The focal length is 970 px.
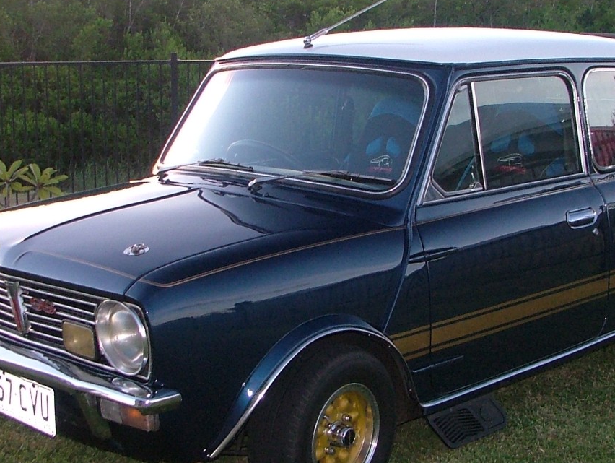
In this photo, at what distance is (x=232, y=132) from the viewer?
182 inches

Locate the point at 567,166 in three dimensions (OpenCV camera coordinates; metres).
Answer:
(1.26, -0.31, 4.64)

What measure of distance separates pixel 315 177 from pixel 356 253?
56 centimetres

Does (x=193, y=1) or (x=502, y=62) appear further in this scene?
(x=193, y=1)

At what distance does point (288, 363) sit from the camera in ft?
11.3

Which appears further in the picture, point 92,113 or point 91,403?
point 92,113

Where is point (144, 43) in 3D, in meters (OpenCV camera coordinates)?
(-7.12, -8.18, 42.63)

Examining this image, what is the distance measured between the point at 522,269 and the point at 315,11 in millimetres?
40654

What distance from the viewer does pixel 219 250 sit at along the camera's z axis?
3.52 meters

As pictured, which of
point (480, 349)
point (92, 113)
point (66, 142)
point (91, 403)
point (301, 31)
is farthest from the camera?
point (301, 31)

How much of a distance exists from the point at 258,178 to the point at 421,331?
99 cm

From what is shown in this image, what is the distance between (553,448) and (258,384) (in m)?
1.63

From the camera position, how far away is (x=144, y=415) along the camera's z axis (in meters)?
3.29

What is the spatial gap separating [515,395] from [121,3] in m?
42.6

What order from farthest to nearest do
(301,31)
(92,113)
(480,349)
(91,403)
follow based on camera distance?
(301,31) > (92,113) > (480,349) > (91,403)

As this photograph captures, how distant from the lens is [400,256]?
3.83m

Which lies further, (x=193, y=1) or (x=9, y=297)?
(x=193, y=1)

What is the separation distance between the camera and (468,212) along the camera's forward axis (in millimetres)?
4121

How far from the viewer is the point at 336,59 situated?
437 cm

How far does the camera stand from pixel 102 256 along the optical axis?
3529 mm

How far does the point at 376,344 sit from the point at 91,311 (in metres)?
1.08

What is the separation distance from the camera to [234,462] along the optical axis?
13.9ft

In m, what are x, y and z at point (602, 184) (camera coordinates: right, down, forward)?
(1.47, -0.23, 4.76)
